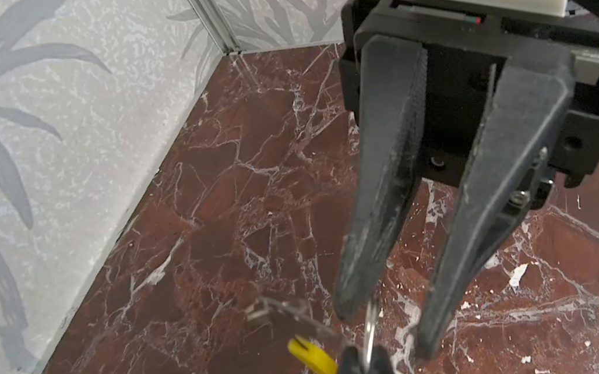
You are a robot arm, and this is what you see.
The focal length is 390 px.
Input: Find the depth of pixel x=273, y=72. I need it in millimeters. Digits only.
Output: 736
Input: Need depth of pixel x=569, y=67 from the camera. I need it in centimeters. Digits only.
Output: 10
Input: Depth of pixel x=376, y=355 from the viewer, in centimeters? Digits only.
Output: 9
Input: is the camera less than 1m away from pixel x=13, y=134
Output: yep
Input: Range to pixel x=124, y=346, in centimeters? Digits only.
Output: 54
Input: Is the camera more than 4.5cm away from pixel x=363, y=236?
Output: yep
